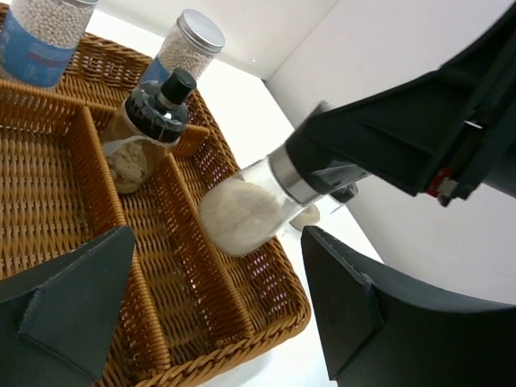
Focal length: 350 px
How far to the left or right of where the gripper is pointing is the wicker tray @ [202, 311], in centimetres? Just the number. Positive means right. -1.9
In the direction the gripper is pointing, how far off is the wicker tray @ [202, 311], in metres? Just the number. 0.046
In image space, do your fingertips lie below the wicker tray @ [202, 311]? no
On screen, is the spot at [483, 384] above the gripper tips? no
